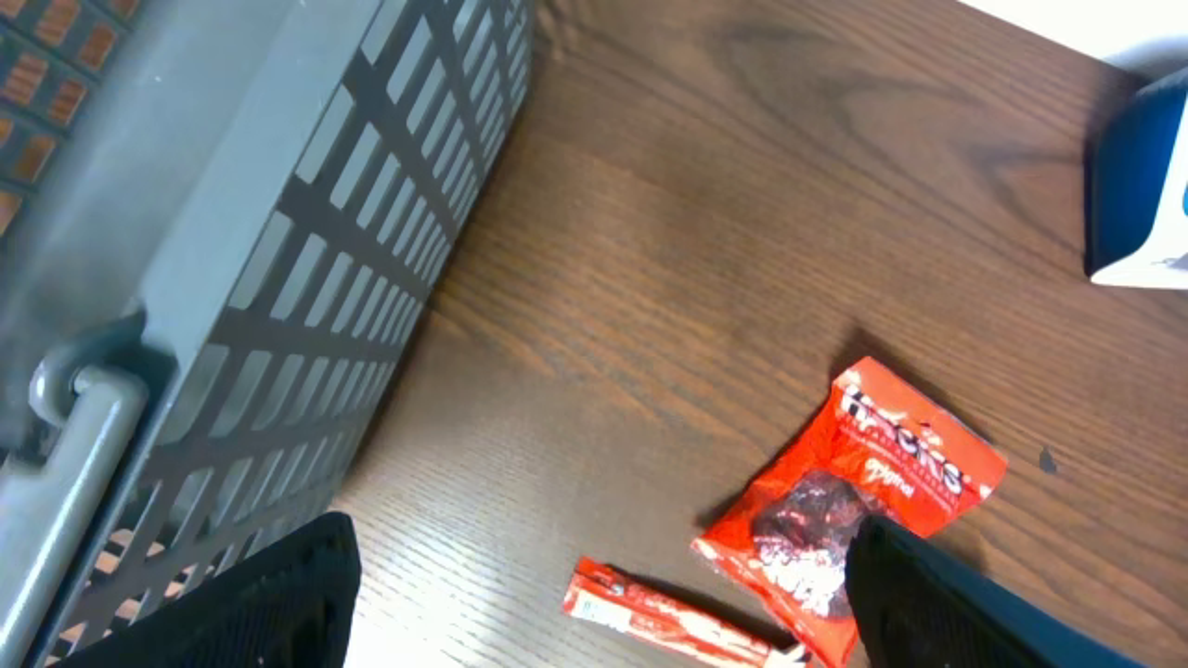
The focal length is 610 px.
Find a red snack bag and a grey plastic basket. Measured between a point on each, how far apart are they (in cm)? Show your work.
Red snack bag: at (884, 457), depth: about 34.7 cm
Grey plastic basket: at (262, 231), depth: about 11.9 cm
Difference across the image: about 25.0 cm
Depth difference = 34.7 - 11.9 = 22.8 cm
Straight-line distance = sqrt(difference across the image^2 + depth difference^2) = sqrt(25.0^2 + 22.8^2) = 33.8 cm
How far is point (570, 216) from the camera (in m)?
0.391
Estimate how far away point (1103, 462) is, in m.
0.382
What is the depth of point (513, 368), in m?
0.380
